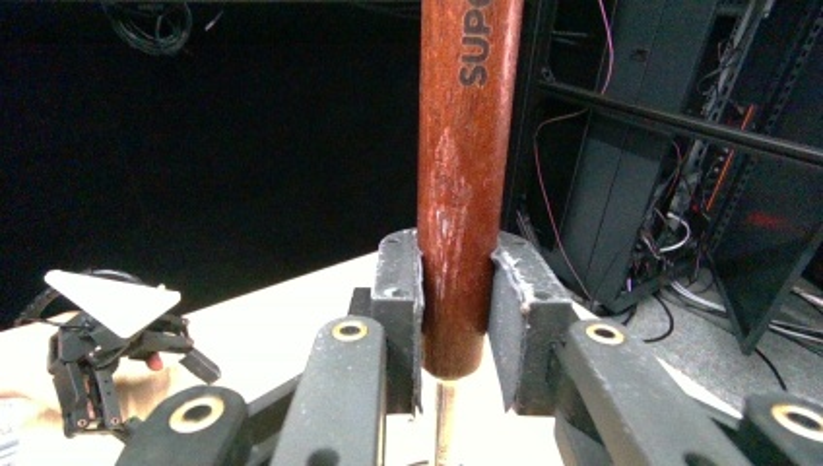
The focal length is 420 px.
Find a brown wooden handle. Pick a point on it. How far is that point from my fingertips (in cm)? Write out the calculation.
Where the fingertips would meet: pixel (444, 257), depth ≈ 11.2 cm
Brown wooden handle: pixel (470, 26), depth ≈ 7.3 cm
Forward = object depth - fingertip depth = 7.3 - 11.2 = -3.9 cm
Right of the fingertips ≈ 0.2 cm
Down from the fingertips ≈ -4.2 cm
Straight-line distance = sqrt(forward^2 + right^2 + down^2) = sqrt((-3.9)^2 + 0.2^2 + (-4.2)^2) = 5.7 cm
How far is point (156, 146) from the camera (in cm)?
93.1
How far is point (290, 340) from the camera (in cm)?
49.3
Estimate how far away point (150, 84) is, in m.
0.87
